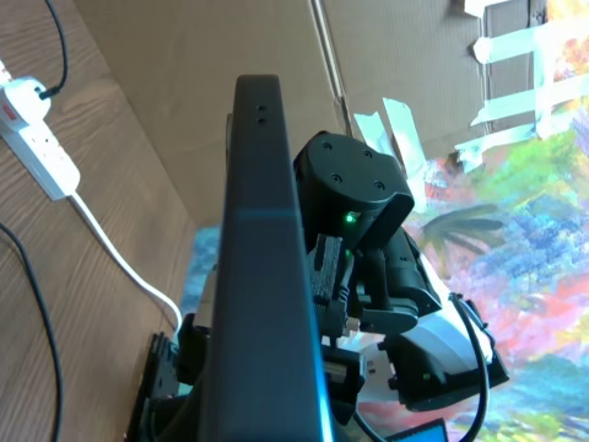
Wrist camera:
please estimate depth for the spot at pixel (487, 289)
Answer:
50.0 inches
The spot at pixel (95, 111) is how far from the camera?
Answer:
27.0 inches
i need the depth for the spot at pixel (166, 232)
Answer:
32.9 inches
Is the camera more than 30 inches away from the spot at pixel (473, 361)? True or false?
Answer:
false
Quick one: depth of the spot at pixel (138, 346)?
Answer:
23.9 inches
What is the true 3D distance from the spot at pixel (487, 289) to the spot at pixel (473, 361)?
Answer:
36.7 inches
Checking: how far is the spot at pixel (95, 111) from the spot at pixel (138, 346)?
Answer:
16.5 inches
